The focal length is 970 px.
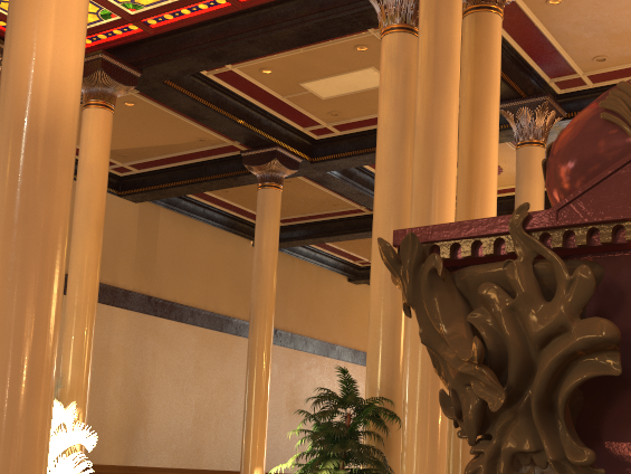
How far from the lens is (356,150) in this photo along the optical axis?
14.3m

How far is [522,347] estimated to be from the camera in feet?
2.70

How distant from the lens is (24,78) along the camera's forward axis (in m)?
4.32

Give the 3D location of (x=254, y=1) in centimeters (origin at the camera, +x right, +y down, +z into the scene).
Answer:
(-66, -244, 1056)

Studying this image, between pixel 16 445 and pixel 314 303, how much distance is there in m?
17.9

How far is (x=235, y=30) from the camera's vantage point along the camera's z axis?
35.8 feet

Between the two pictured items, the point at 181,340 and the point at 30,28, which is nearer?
the point at 30,28

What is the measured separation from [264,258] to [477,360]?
515 inches

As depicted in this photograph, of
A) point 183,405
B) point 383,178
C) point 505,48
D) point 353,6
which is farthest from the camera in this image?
point 183,405

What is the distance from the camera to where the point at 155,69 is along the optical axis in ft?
38.4

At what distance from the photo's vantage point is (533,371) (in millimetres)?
833

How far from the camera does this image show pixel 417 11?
9299mm

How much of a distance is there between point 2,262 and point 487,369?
11.8 ft

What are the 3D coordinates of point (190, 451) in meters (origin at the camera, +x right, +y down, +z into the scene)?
(-2.25, 3.97, 17.75)

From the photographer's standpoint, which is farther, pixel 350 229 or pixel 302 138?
pixel 350 229

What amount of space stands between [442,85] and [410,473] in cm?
305

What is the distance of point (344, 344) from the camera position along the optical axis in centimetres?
2267

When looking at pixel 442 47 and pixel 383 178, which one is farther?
pixel 383 178

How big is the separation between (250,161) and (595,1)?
5.59 m

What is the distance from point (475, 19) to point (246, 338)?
1176 cm

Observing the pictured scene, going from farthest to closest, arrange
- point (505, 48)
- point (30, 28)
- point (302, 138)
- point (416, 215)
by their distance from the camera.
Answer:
point (302, 138), point (505, 48), point (416, 215), point (30, 28)

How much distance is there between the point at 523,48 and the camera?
1145cm

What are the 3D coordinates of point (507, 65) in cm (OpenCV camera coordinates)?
(223, -197, 1161)
